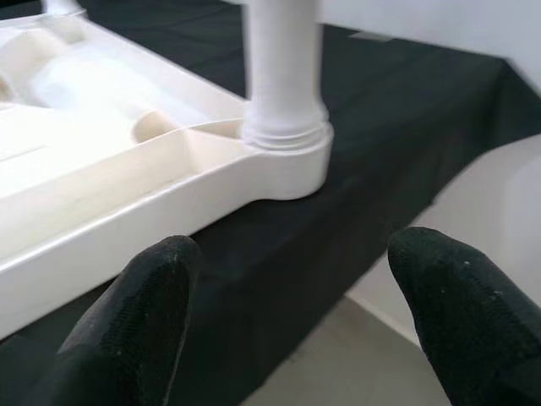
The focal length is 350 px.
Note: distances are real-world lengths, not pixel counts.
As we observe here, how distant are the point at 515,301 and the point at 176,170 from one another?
209mm

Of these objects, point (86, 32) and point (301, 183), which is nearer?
point (301, 183)

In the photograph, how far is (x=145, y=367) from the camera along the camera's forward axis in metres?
0.064

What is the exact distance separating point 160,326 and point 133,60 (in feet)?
1.249

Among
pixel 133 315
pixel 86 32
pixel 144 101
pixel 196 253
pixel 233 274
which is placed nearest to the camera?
pixel 133 315

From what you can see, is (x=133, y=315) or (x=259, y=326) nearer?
(x=133, y=315)

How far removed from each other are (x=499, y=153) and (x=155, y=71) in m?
0.466

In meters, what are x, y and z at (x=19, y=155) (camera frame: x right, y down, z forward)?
(-0.194, -0.037, 0.260)

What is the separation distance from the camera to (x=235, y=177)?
0.722 ft

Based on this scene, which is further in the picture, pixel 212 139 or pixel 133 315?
pixel 212 139

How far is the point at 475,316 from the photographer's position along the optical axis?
6.7 cm

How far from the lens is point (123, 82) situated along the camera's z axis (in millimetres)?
342

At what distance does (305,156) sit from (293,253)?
6.4 centimetres

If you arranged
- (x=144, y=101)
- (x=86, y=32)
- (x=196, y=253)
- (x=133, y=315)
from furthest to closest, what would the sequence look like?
1. (x=86, y=32)
2. (x=144, y=101)
3. (x=196, y=253)
4. (x=133, y=315)

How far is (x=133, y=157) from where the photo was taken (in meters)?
0.221

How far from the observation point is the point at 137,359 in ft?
0.201

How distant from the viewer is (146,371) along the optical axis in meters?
0.064

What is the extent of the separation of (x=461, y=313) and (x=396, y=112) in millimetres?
314

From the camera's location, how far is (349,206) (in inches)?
9.91

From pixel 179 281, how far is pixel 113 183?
0.509ft

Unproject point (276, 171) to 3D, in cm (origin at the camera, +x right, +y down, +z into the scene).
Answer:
(0.2, -2.2, 23.1)

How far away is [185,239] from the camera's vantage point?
94 millimetres

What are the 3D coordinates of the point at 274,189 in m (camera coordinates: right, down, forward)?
(0.001, -0.009, 0.238)
